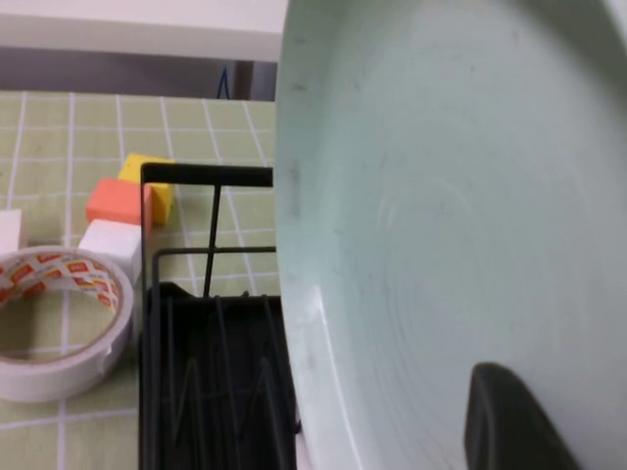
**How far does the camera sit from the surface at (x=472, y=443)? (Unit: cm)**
11.2 cm

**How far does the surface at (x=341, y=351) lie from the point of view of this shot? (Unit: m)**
0.235 m

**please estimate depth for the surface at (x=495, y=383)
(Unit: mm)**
104 mm

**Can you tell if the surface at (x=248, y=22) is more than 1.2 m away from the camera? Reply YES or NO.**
NO

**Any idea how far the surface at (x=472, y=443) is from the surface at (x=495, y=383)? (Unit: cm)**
1.5 cm

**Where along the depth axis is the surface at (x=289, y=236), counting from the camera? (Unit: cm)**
24.1 cm

